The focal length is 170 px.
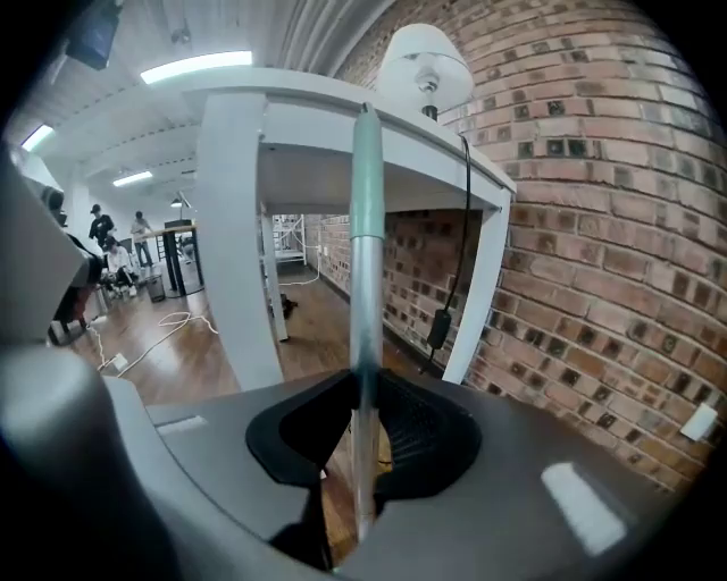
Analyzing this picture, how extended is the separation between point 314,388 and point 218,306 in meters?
0.116

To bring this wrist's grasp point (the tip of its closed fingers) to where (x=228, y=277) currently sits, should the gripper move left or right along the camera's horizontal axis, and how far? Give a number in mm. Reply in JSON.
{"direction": "left", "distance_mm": 107}

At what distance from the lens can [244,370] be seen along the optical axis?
0.488 ft

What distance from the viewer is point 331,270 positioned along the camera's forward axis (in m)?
1.710

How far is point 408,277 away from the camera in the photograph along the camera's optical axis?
2.514ft

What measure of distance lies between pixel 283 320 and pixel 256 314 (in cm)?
84.4

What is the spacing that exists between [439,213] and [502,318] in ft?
1.354

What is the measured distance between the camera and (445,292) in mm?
598

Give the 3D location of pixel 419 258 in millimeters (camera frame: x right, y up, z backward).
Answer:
(226, 117, -690)

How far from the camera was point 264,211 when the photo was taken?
0.692 m

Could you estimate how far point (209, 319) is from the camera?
41.32 inches

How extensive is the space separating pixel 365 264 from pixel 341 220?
135.9cm

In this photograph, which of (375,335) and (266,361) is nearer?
(375,335)

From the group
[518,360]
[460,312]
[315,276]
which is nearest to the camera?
[518,360]

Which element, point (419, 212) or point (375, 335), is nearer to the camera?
point (375, 335)

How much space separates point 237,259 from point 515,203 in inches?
23.07

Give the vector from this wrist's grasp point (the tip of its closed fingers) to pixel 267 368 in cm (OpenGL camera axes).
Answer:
(-9.9, -3.6, -5.3)

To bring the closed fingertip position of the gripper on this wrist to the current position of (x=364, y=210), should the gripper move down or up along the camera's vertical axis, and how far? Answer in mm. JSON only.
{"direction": "up", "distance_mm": 99}

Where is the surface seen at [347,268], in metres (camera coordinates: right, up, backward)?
(-0.148, 0.144, -1.356)

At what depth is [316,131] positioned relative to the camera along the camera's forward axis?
118mm

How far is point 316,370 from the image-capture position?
73.4 cm

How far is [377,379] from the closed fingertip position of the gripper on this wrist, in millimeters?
17

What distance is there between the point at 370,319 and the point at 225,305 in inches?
5.04

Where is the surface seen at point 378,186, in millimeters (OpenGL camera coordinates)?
(9, 64, -101)

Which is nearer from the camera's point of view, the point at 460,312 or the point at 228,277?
the point at 228,277

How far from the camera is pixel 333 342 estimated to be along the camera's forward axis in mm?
947

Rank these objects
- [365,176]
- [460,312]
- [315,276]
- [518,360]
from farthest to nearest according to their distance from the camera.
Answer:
1. [315,276]
2. [460,312]
3. [518,360]
4. [365,176]
